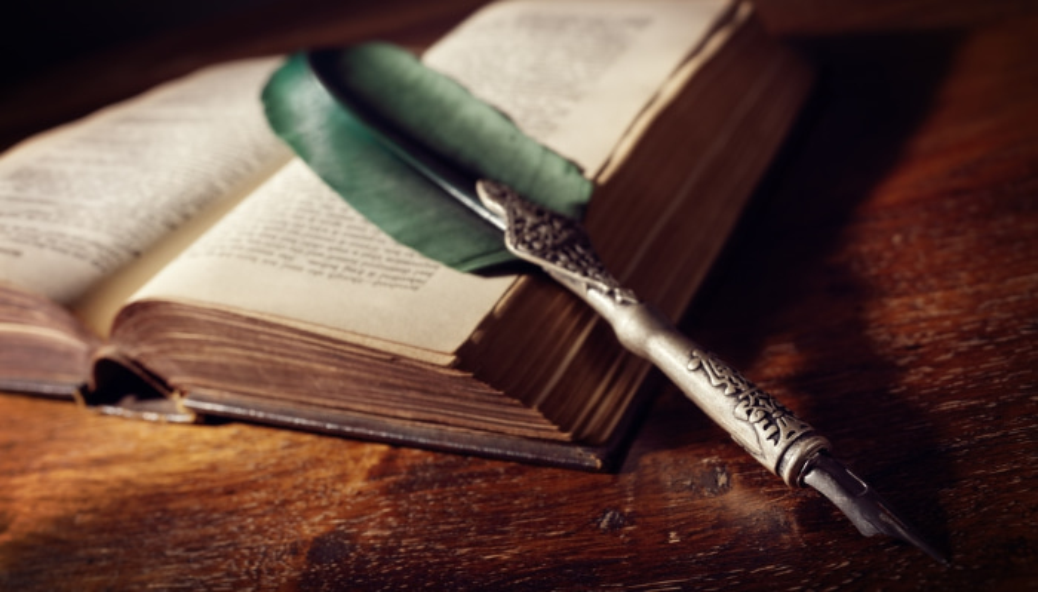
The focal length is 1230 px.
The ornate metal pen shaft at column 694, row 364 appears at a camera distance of 24.9 centimeters.
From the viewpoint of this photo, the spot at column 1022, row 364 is 25.4 centimeters away.
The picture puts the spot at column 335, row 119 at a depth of 33.9 centimeters.
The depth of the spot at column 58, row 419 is 32.9 centimeters.
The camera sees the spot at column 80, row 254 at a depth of 32.8 centimeters.
